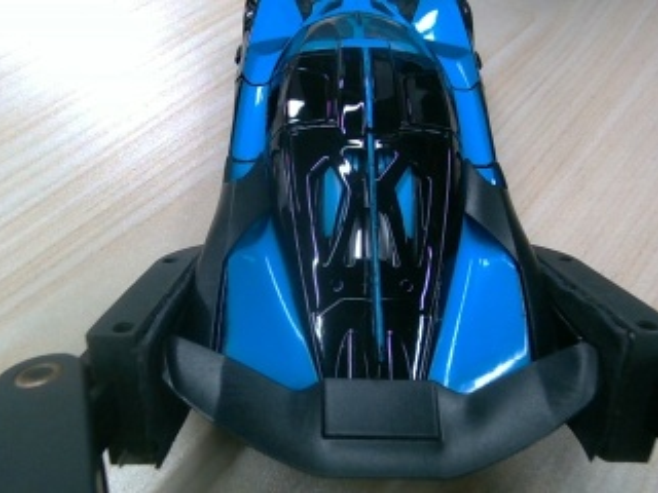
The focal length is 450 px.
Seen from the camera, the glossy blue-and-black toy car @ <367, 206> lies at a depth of 77 millimetres.
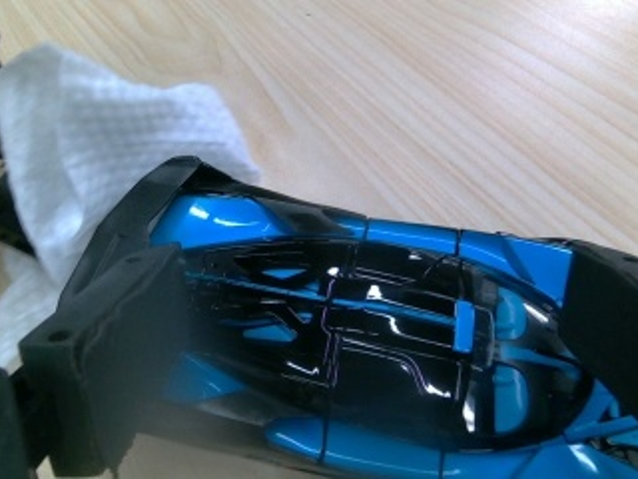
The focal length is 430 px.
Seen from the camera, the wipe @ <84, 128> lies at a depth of 109 millimetres.
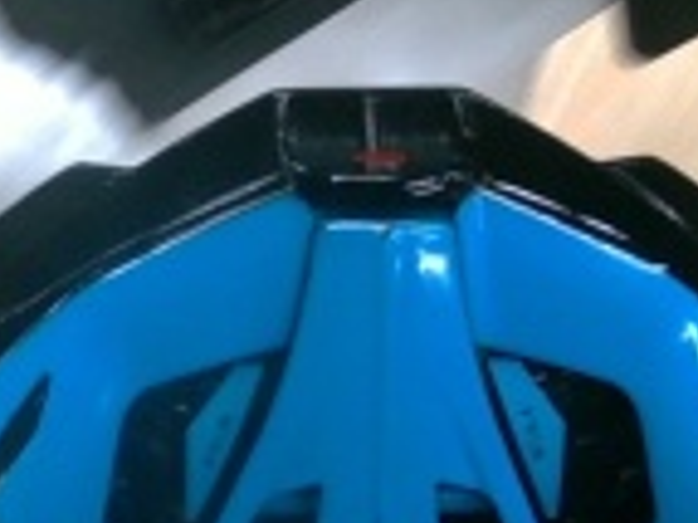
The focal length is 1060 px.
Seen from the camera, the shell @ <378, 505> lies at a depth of 63 millimetres.
